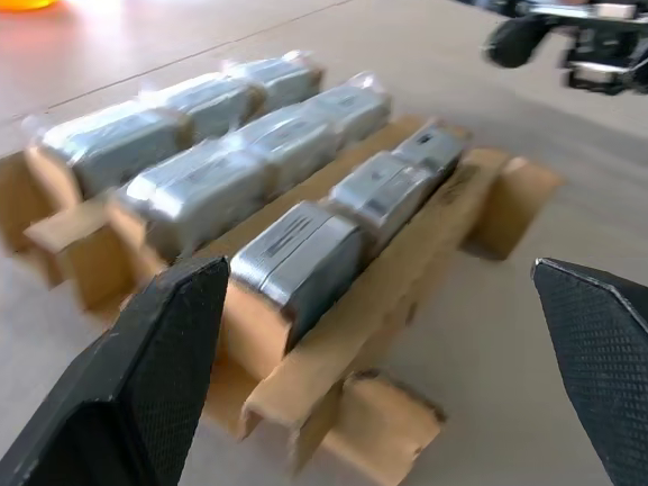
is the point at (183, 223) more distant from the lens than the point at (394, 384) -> yes
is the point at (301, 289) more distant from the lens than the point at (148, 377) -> yes
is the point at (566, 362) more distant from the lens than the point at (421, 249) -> no
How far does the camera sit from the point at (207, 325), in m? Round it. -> 0.09 meters
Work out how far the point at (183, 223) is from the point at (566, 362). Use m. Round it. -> 0.11 meters
